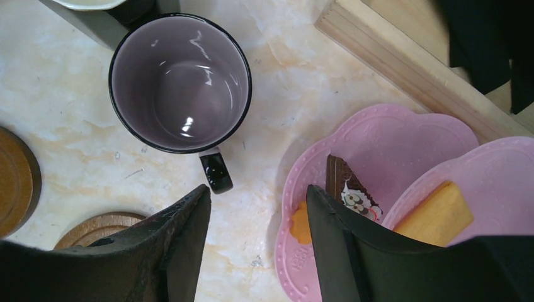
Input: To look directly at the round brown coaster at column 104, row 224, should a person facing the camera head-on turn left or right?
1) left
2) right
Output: 2
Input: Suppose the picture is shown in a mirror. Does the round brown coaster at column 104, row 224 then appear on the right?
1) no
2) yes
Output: 2
